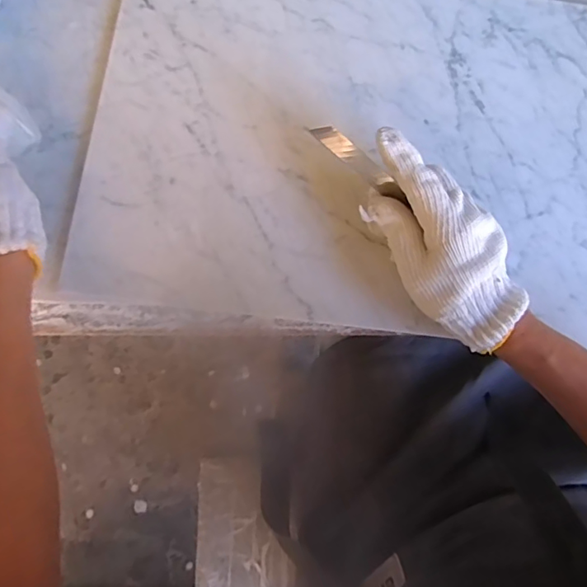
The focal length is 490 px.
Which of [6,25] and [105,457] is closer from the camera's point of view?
[6,25]

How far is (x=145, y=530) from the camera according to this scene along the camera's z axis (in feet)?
4.121

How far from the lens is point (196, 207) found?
401 mm

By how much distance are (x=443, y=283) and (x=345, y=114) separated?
0.541 ft

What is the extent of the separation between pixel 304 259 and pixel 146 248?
0.123 metres

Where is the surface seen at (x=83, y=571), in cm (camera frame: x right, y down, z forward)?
(-42.8, 57.1, 123.8)

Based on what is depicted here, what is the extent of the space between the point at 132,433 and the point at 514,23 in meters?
1.151

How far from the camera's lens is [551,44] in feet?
1.245

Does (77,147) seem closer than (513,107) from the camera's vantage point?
No

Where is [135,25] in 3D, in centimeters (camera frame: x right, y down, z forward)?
(-13.3, -23.0, 41.3)

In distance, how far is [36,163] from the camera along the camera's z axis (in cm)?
42.8

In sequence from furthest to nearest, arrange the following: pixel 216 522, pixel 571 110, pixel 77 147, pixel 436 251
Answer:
pixel 216 522
pixel 77 147
pixel 571 110
pixel 436 251

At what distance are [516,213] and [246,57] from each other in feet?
0.857

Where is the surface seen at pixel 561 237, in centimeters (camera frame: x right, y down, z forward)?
(21.9, -4.6, 37.2)

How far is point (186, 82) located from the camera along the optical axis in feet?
1.333

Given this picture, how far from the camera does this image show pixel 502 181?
0.380 m

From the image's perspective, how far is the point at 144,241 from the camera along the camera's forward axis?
1.328 feet

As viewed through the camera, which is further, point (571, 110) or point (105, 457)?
point (105, 457)

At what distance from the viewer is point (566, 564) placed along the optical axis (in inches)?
13.30

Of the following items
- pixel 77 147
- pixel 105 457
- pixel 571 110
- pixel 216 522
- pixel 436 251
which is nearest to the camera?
pixel 436 251

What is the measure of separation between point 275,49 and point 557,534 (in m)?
0.426

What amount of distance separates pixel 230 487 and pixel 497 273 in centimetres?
38.4

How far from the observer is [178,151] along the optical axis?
0.404 metres
